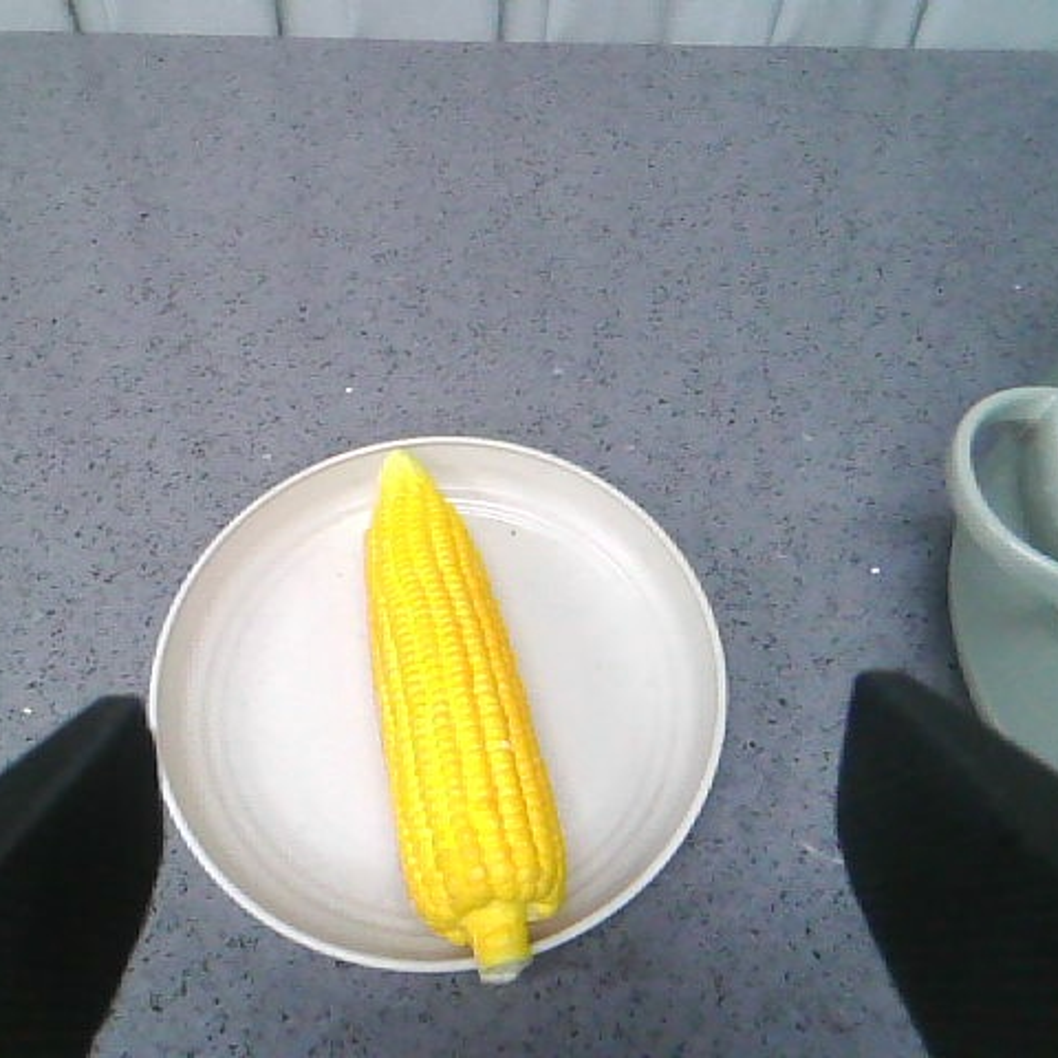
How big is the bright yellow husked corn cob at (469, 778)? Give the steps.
True size ≈ 18.6 cm
Edge pixels: (417, 460), (503, 982)
Size in the image = √((503 − 417)² + (982 − 460)²) = 529 px
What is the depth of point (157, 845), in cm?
12.0
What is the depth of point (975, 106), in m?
0.617
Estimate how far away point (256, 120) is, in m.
0.606
